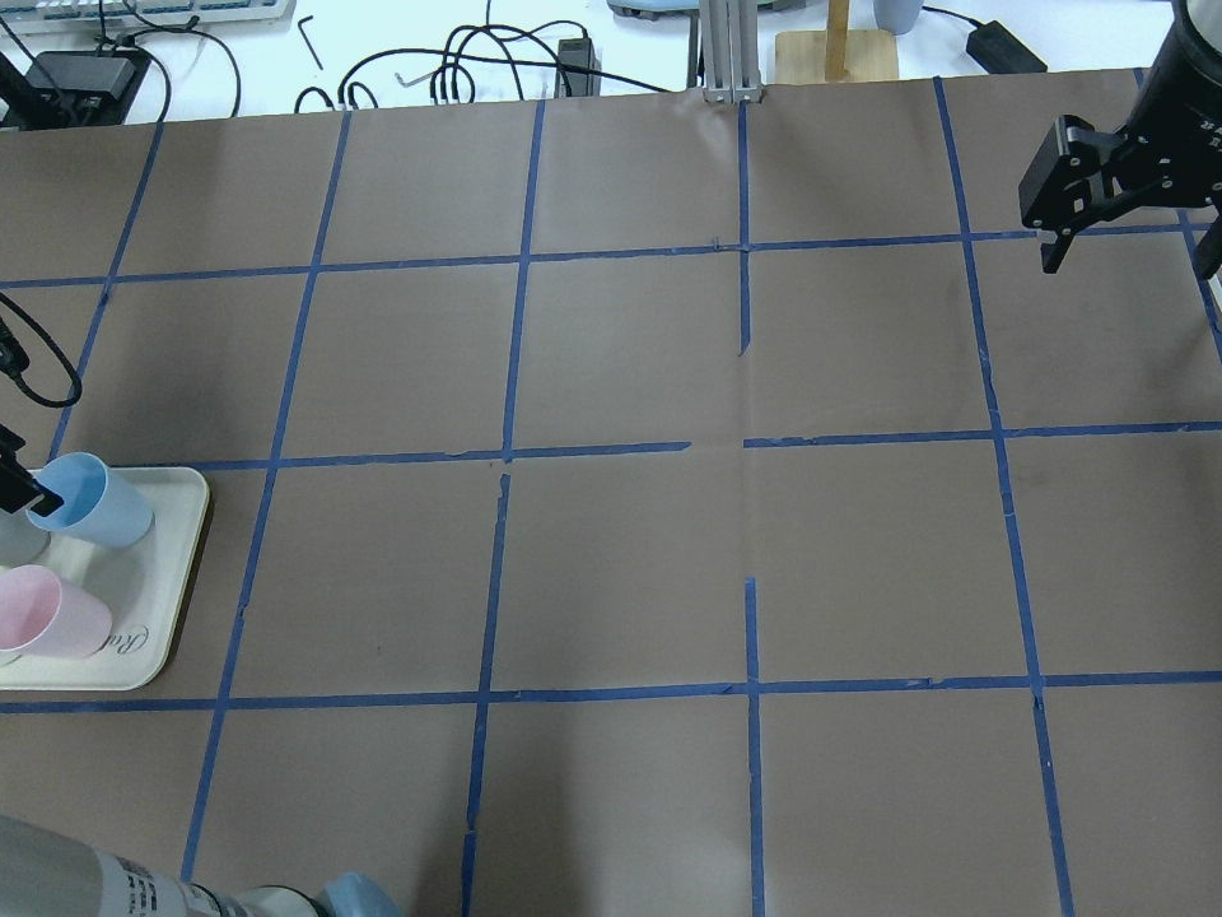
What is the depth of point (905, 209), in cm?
98.9
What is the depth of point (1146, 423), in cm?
86.7
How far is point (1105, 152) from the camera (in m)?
0.46
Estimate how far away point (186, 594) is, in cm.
84.4
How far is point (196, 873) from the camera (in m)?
0.75
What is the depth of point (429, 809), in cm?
75.8
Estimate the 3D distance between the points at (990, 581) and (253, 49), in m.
1.24
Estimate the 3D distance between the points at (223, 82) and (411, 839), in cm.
107.2
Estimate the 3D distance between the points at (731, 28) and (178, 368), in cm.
70.2
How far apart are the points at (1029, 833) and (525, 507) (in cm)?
53.3
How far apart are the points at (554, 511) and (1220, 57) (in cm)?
65.6
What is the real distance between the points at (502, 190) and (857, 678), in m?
0.68
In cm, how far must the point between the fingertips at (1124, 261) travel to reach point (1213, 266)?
4.8
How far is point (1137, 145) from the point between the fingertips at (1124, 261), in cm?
11.0
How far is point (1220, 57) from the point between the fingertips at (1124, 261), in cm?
17.4
